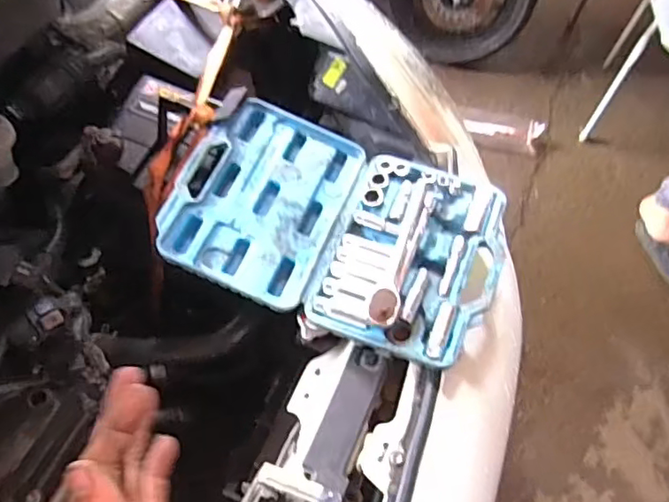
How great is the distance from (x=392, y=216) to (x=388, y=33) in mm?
336

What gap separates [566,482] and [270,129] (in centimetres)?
108.9

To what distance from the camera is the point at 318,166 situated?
0.738 m

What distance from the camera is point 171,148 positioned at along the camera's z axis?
0.783 metres

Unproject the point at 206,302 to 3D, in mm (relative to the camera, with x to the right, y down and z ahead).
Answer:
(-212, 86, 969)

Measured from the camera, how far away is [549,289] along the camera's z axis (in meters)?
1.581

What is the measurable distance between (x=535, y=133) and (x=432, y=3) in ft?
1.768

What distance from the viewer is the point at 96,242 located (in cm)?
98.1

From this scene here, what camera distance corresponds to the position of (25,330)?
61.6 centimetres

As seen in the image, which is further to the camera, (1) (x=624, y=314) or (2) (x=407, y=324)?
(1) (x=624, y=314)

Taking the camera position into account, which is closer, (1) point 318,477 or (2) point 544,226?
(1) point 318,477

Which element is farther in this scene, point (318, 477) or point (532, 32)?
point (532, 32)

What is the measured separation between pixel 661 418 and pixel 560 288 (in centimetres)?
39.3

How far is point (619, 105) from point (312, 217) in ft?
5.478

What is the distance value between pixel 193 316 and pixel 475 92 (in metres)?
1.489

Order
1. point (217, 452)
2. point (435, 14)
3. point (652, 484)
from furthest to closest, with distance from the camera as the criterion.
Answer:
point (435, 14), point (652, 484), point (217, 452)

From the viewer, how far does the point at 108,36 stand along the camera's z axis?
0.872 metres

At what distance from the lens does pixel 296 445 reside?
647 millimetres

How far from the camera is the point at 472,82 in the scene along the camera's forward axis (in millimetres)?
2062

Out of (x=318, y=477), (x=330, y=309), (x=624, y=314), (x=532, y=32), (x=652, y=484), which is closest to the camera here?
(x=318, y=477)

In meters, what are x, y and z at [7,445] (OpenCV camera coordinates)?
(-0.333, 0.199, 0.595)

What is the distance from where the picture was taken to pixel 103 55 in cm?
76.8

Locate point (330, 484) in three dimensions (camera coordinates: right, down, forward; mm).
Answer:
(-4, 234, 583)
